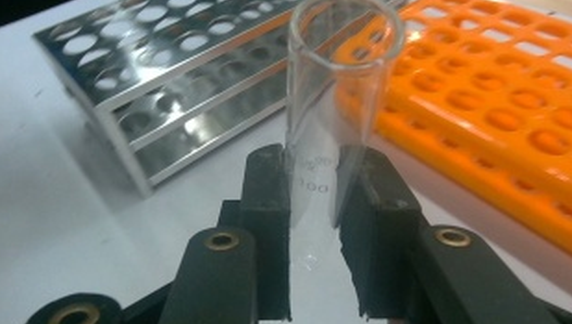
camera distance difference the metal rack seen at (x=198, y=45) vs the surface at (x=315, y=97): 156 mm.
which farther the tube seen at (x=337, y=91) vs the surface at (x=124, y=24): The surface at (x=124, y=24).
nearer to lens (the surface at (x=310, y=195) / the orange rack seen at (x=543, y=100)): The surface at (x=310, y=195).
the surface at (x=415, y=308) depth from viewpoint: 75 mm.
